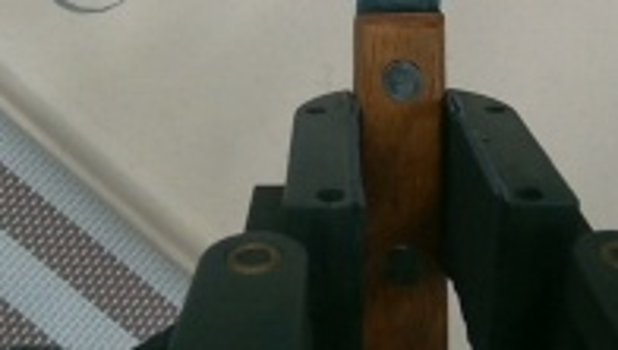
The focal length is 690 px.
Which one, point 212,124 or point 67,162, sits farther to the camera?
point 212,124

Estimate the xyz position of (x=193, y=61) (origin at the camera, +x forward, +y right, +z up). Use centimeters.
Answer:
(18.1, -3.0, 3.0)

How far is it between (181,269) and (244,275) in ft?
0.363

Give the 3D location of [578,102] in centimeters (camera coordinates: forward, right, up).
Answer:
(20.4, 8.2, 2.2)

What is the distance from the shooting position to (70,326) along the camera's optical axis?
16.7 centimetres

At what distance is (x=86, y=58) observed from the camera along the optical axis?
17.5cm

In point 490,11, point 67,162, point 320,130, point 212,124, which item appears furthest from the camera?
point 490,11

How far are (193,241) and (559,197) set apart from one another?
11.6 cm

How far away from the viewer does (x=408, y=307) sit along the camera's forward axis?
0.309ft

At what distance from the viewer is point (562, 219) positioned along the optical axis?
0.230 feet

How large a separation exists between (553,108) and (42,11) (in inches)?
5.73

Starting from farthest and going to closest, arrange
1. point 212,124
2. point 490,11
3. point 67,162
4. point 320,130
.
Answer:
1. point 490,11
2. point 212,124
3. point 67,162
4. point 320,130

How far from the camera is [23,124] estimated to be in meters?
0.158

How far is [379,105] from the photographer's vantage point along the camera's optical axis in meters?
0.090

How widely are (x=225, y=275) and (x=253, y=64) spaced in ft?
0.406

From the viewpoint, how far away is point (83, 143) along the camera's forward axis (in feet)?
0.560

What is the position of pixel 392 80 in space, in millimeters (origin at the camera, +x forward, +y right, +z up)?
(89, 11, 12)

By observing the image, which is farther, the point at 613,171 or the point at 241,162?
the point at 613,171

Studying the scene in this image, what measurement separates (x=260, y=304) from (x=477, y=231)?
0.029 meters

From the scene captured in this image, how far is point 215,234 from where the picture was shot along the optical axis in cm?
17.5

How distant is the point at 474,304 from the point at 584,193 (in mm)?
136

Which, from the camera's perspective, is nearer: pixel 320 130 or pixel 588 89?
pixel 320 130

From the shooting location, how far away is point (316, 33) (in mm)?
189
